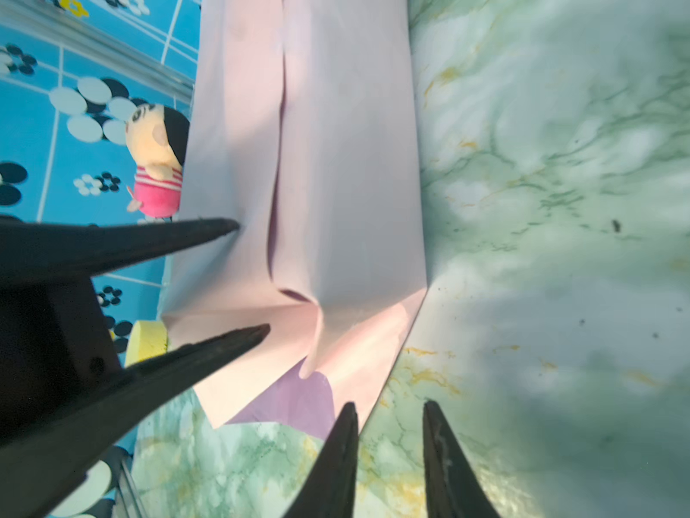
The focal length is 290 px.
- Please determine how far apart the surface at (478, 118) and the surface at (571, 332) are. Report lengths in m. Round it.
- I get 0.09 m.
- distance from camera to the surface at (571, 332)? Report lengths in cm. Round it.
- Roughly 9 cm.
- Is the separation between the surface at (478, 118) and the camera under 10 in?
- Yes
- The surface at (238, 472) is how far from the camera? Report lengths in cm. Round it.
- Roughly 25 cm from the viewpoint.
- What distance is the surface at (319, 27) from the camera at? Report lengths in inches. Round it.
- That's 4 in.
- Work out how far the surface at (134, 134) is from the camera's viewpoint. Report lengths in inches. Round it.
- Looks like 20 in.
